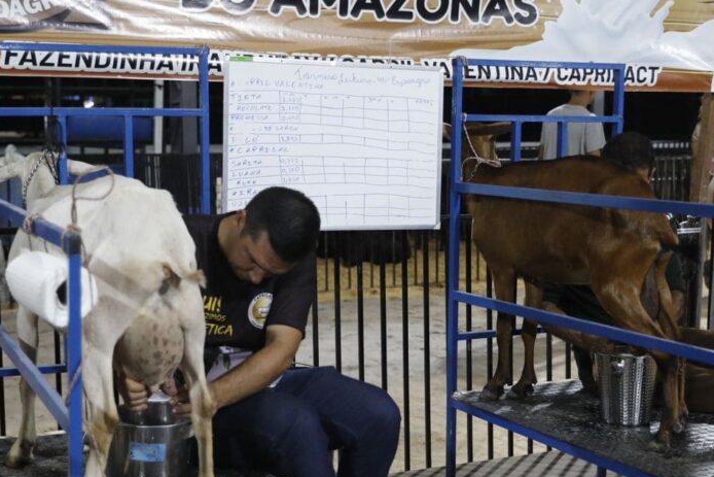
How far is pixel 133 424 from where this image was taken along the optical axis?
3.28 meters

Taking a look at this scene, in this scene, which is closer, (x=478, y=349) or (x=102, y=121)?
(x=478, y=349)

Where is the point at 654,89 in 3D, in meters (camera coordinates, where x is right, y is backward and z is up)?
(1.65, -5.84, 0.83)

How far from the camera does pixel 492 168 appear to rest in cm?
501

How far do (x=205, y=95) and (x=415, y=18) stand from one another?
4.89ft

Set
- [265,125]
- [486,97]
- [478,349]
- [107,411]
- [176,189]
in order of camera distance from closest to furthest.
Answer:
[107,411], [265,125], [478,349], [176,189], [486,97]

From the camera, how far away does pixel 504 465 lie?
5.45 m

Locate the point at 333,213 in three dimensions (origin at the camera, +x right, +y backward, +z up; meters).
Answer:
(-0.10, -4.86, 0.11)

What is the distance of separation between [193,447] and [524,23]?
9.62 feet

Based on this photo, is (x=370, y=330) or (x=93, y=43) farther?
(x=370, y=330)

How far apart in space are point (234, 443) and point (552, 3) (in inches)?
123

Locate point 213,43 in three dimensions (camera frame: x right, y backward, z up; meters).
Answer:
(-0.68, -5.07, 0.92)

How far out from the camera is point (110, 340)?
298cm

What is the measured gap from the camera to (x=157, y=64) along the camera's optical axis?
4986 mm

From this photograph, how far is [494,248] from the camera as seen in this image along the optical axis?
477cm

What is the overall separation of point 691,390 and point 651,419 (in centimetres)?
27

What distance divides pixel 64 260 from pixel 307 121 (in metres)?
2.28

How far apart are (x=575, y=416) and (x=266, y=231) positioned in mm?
1843

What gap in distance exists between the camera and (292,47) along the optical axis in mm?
5183

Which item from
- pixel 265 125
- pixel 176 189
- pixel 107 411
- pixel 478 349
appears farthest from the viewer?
pixel 176 189

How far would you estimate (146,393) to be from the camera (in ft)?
10.8

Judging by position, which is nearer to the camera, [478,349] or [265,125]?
[265,125]

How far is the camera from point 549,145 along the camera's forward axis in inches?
264
